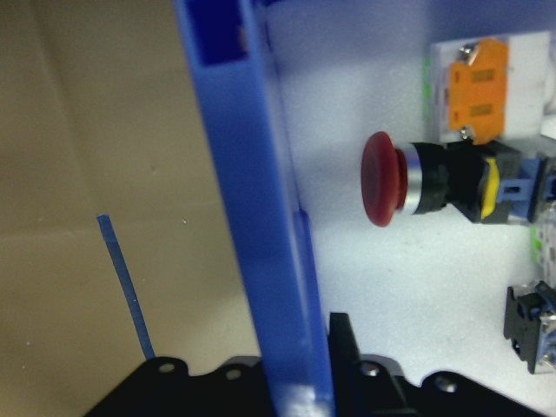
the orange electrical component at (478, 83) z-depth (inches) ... 7.0
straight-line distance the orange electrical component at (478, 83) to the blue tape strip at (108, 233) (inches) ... 10.6
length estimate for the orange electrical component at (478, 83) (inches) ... 1.7
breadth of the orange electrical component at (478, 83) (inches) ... 1.0
